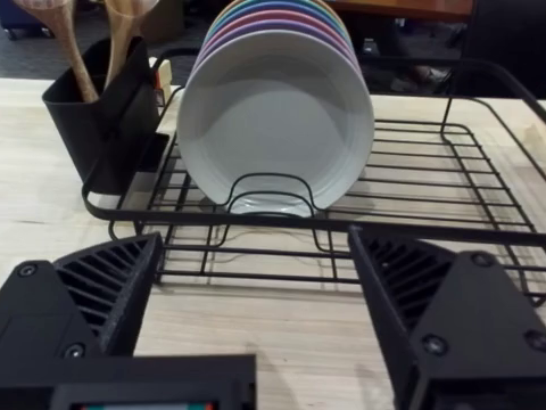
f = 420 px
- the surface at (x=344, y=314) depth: 341mm.
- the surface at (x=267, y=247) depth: 389mm.
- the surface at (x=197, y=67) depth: 345mm.
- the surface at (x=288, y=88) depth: 369mm.
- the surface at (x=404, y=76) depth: 2542mm.
